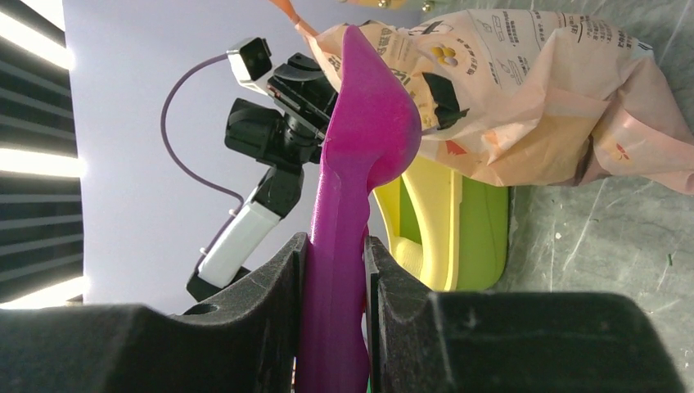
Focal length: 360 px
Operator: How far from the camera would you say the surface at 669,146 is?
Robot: 20.9 centimeters
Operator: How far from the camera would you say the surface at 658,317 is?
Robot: 23.9 centimeters
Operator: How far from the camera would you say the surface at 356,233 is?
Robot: 13.4 centimeters
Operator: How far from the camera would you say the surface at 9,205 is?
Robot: 250.9 centimeters
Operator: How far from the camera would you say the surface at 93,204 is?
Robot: 93.2 centimeters
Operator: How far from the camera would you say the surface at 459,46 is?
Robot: 22.6 centimeters
